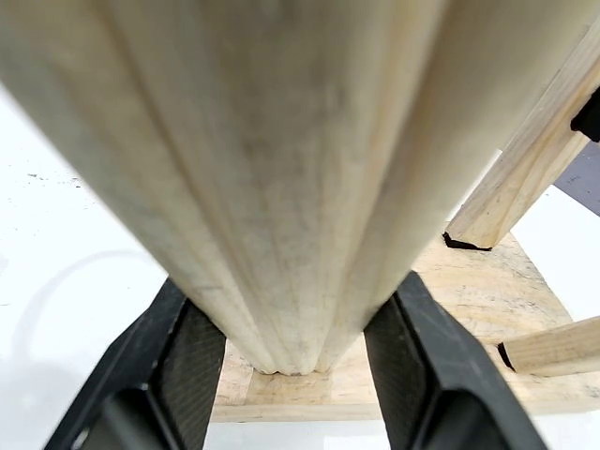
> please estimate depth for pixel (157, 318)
6.3 cm
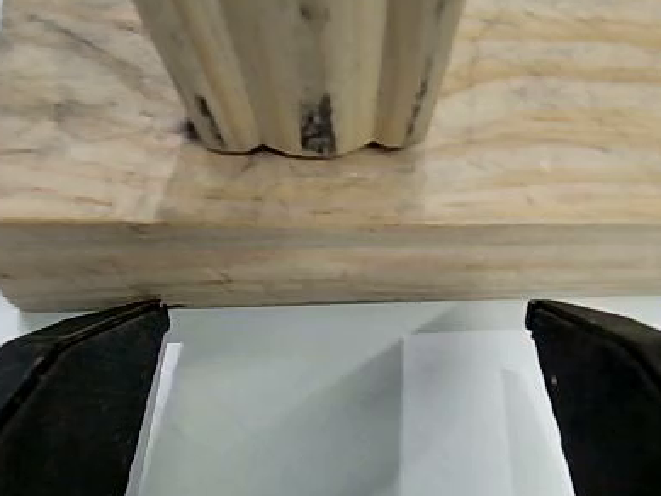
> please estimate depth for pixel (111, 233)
8.1 cm
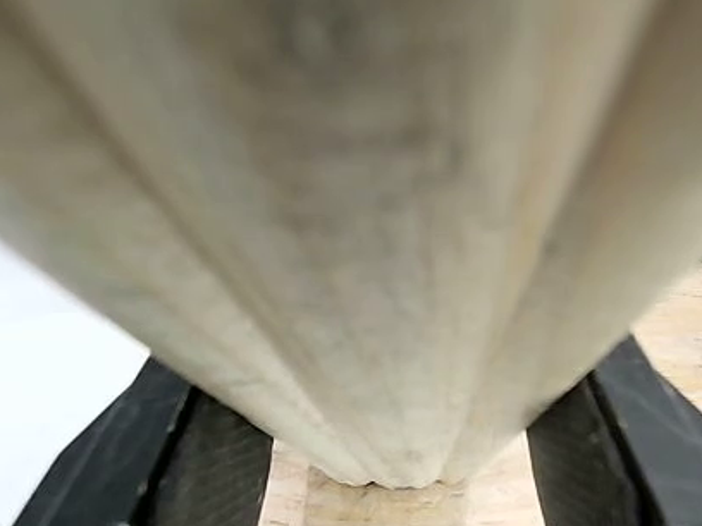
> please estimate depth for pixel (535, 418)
7.7 cm
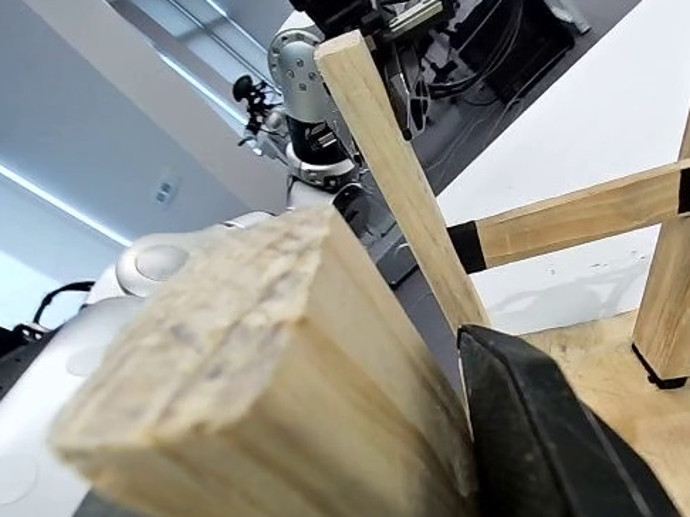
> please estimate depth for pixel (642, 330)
24.2 cm
